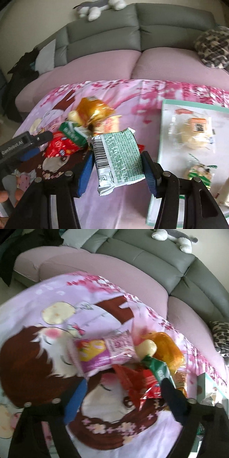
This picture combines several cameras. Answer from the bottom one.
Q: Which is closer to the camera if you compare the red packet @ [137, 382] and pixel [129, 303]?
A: The red packet @ [137, 382] is nearer the lens.
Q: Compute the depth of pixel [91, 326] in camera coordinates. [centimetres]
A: About 18.9 centimetres.
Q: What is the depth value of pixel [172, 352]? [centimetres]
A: Roughly 18.7 centimetres.
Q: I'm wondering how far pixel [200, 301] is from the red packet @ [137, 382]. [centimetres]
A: Looks like 97.3 centimetres.
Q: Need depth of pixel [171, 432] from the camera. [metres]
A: Approximately 0.131 metres.
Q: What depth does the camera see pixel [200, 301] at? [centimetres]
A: That's 65.8 centimetres.
